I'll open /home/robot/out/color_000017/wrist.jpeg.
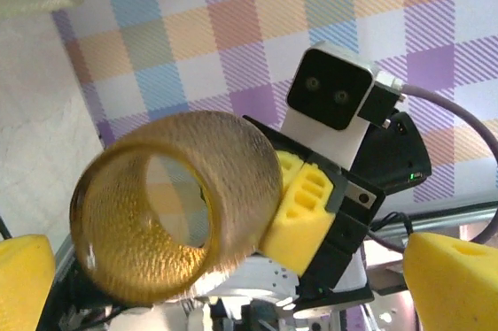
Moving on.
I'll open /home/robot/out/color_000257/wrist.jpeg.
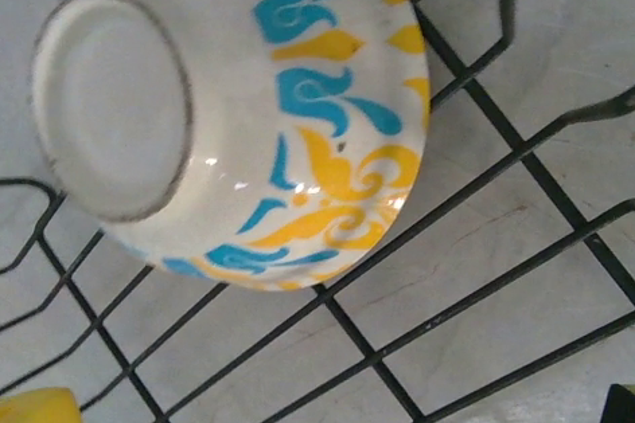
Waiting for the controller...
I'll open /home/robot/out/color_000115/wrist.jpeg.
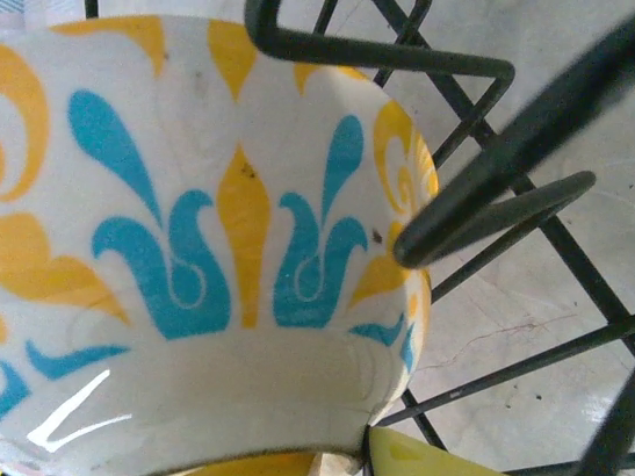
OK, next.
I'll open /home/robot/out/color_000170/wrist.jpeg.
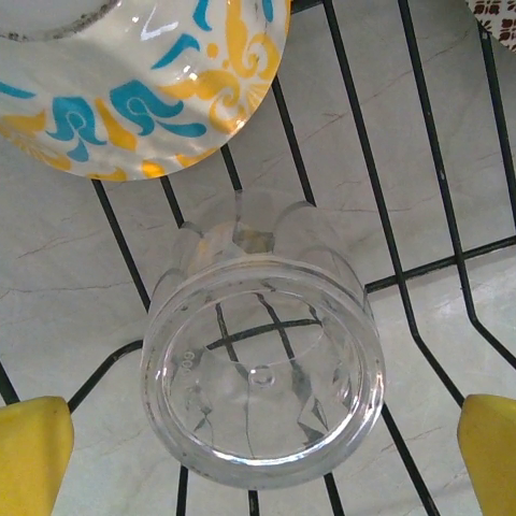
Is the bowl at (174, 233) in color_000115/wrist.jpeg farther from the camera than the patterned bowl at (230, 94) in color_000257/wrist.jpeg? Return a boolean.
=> False
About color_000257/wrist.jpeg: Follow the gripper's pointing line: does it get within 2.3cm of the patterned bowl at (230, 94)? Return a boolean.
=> False
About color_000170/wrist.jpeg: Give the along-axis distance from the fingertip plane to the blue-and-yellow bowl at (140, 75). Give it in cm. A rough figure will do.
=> 5
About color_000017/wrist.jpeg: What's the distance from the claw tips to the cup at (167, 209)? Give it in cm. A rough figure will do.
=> 4
